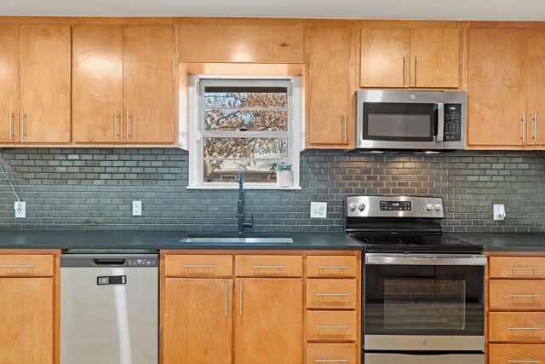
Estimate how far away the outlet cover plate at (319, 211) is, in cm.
275.2
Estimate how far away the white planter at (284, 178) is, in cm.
277.3
